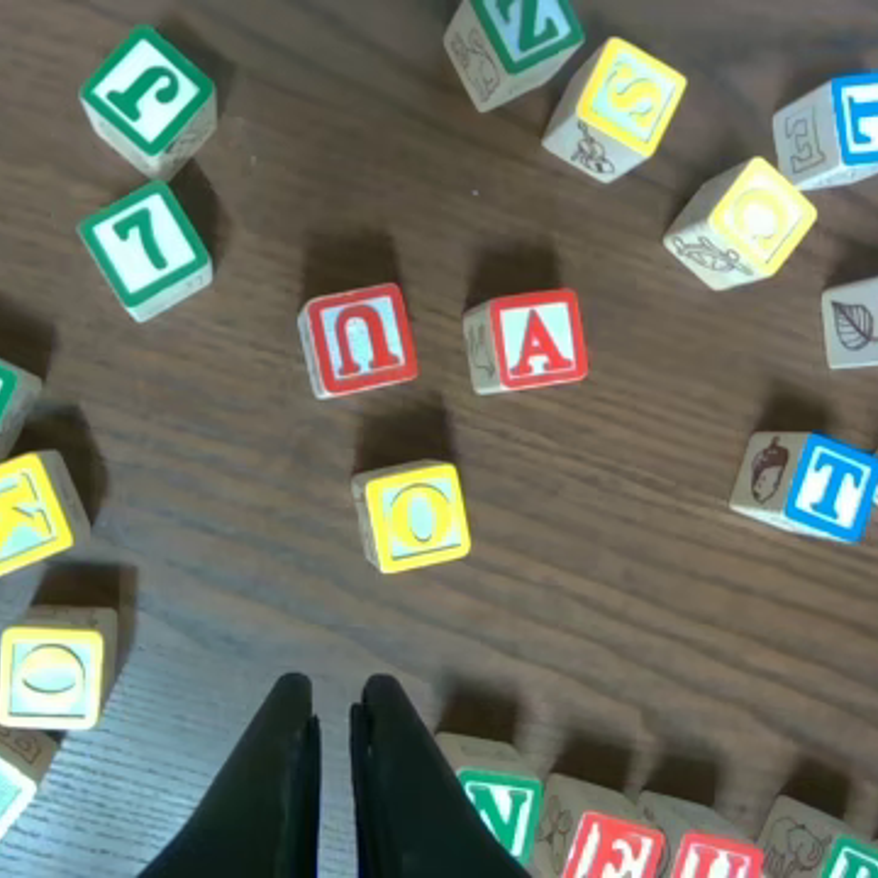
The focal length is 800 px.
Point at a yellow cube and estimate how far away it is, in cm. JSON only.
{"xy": [408, 496], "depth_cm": 24.6}
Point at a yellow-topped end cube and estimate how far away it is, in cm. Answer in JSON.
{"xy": [630, 96], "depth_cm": 25.3}
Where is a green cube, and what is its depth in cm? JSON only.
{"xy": [142, 242], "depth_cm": 23.5}
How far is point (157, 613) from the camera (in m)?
0.27
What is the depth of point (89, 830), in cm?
26.5
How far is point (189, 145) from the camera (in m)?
0.26
